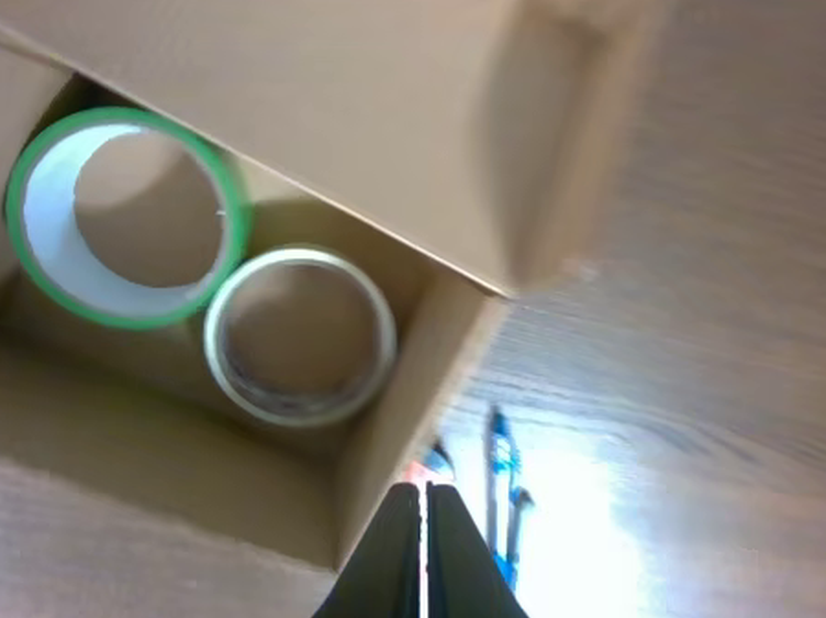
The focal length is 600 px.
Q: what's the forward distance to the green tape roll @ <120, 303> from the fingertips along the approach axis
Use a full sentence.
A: Along the gripper's pointing direction, the green tape roll @ <120, 303> lies ahead of the fingertips by 176 mm.
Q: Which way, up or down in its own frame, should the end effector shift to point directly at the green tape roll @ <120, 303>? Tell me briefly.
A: It's down in the gripper's frame.
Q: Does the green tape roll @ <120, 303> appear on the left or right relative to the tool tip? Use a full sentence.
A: Relative to the end effector, the green tape roll @ <120, 303> falls on the left.
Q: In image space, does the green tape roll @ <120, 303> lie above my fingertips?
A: Yes.
